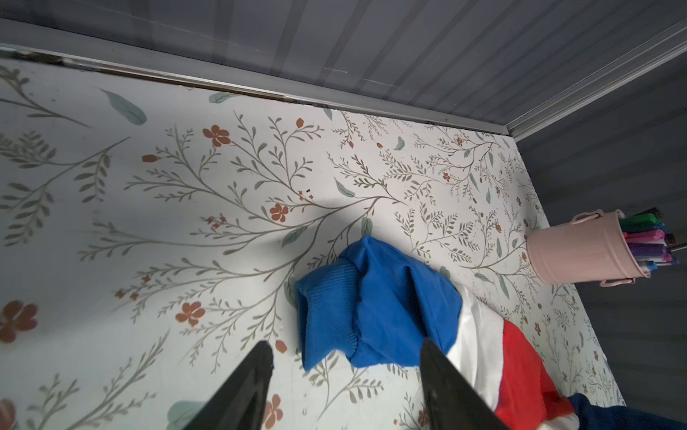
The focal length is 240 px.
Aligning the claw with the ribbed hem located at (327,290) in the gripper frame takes 1 cm to the left and 3 cm down.
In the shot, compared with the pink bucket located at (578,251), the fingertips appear lower.
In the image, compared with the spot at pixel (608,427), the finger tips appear higher.
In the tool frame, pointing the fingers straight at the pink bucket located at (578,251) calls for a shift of 36 cm to the right and 12 cm down.
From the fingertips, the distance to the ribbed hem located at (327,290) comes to 7 cm.
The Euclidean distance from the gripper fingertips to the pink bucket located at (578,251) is 45 cm.
